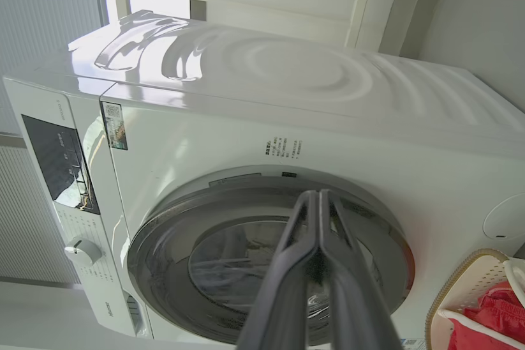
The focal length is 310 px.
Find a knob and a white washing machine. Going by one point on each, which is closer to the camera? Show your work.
Knob: at (83, 252), depth ≈ 52.6 cm
White washing machine: at (194, 119), depth ≈ 39.8 cm
Compare the depths: 39.8 < 52.6
Closer: white washing machine
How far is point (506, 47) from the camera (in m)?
0.691
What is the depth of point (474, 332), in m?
0.499
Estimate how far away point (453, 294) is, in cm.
56.7
